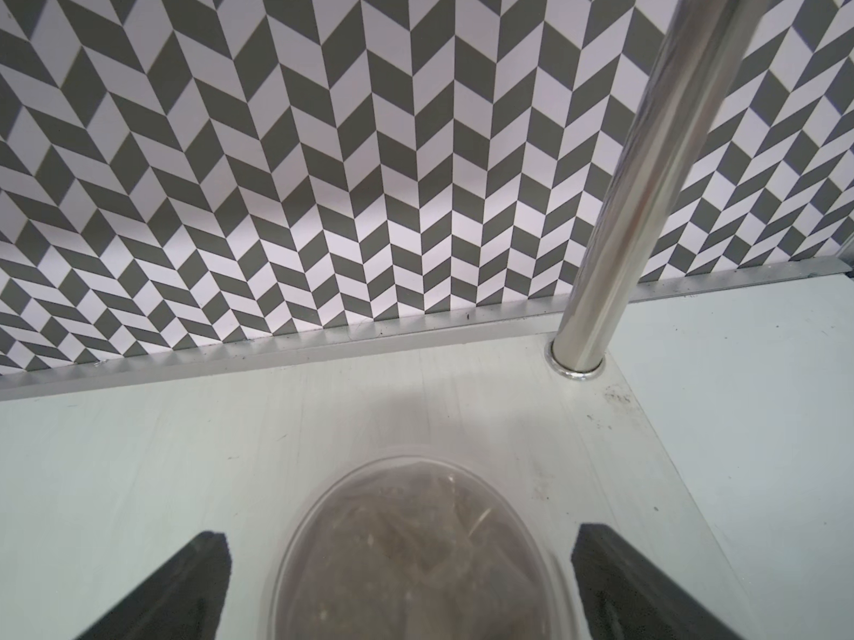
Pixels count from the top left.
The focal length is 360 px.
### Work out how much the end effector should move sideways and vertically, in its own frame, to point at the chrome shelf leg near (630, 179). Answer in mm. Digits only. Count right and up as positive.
+85, +76

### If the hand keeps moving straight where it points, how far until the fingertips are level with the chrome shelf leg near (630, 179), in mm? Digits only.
79

